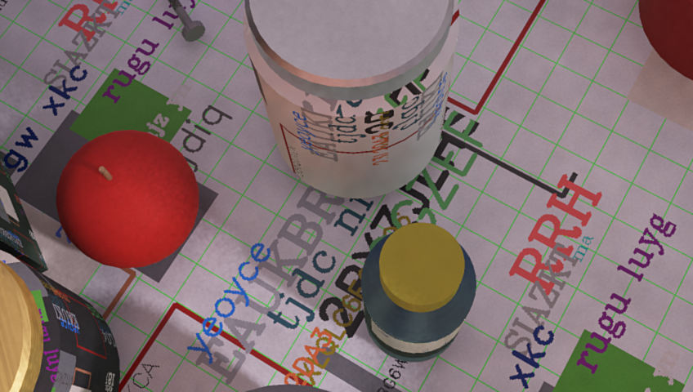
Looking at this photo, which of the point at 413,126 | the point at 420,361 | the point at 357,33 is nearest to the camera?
the point at 357,33

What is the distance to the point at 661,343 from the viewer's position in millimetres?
377

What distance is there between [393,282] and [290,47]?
9.0 centimetres

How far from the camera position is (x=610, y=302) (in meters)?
0.384

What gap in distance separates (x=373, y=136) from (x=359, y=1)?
2.15 inches

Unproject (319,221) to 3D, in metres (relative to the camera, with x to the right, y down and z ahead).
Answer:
(-0.013, 0.012, 0.402)

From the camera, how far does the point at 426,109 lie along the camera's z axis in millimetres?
331

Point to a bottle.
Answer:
[417, 291]

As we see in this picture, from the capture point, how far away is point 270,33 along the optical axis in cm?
29.8

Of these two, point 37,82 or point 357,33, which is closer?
point 357,33

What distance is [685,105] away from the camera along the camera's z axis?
0.413 metres

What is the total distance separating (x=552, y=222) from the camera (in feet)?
1.302

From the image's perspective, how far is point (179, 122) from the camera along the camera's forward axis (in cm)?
42.1

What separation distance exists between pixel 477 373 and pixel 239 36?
207mm

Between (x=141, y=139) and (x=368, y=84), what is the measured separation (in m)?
0.122

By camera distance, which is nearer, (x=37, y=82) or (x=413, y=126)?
(x=413, y=126)

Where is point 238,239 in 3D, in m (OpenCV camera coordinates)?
(-0.052, 0.021, 0.401)

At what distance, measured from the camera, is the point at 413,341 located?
323mm
